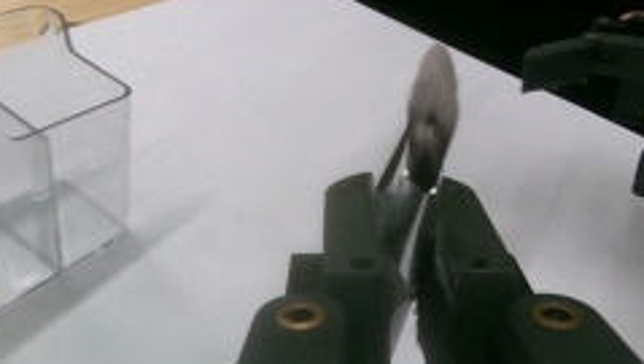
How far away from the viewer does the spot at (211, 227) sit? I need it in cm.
About 32 cm.
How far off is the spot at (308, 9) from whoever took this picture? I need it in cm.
It's about 56 cm away.
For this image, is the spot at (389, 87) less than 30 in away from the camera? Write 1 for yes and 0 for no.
1
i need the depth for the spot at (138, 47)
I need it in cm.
The spot at (138, 47) sits about 45 cm away.
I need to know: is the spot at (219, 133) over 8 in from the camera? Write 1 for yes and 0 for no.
1
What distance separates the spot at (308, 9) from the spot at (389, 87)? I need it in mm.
I get 140 mm.
